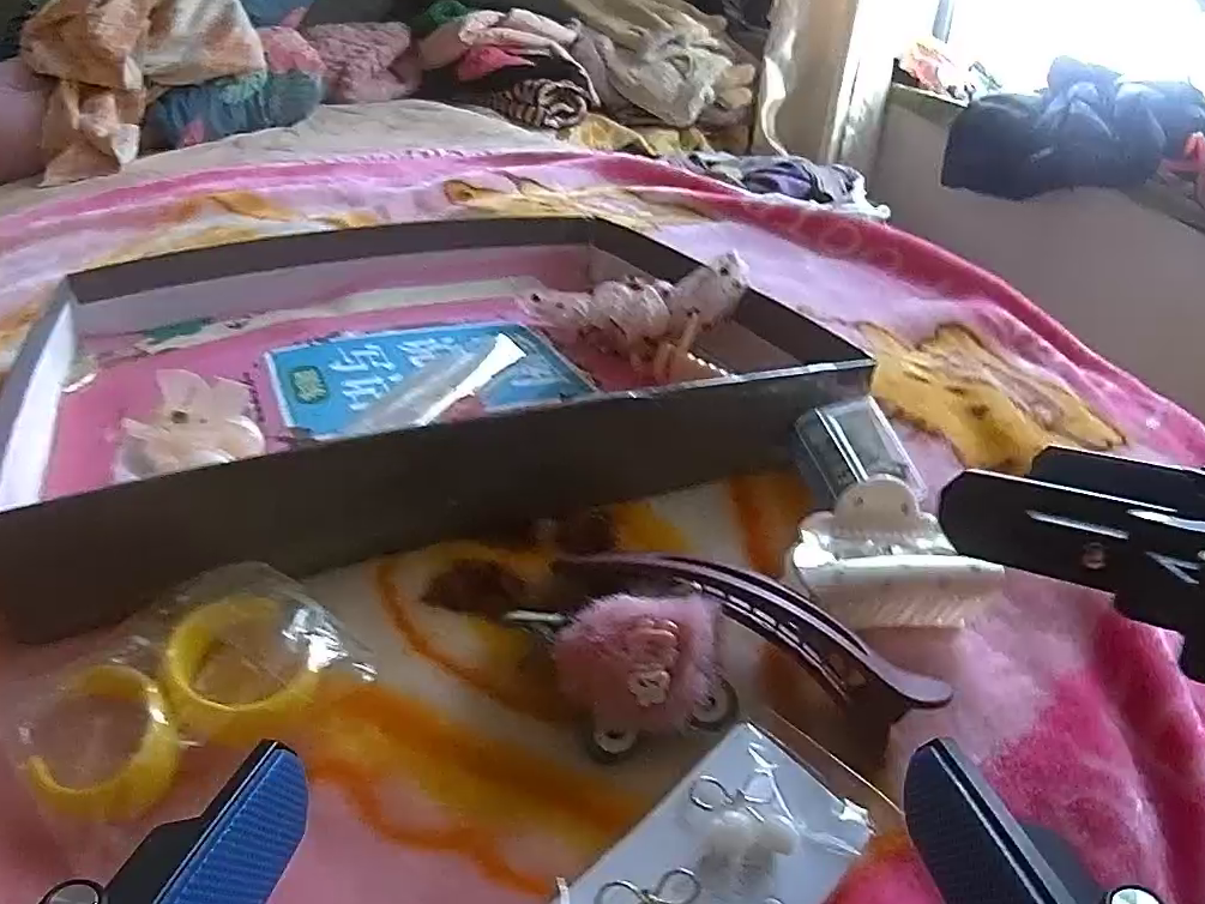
Pushing the pink fuzzy clip away from the blue card at (325, 381): left or right, camera view? -> Right
Using a camera frame where z increases straight out from the lens, is the z value of the blue card at (325, 381) larger than that of the pink fuzzy clip? -> Yes
Is it accurate to tell a viewer of this photo that the pink fuzzy clip sits on the right side of the blue card at (325, 381)? -> Yes
Pulled directly away from the camera, would the blue card at (325, 381) lead the way ahead of the pink fuzzy clip? -> Yes
Turn this picture through a full turn: is the dark shallow box at (78, 560) then on the left or right of it? -> Left
Scanning the photo bottom row first and moving up, which gets encountered earlier, the blue card at (325, 381) or the pink fuzzy clip? -> The pink fuzzy clip
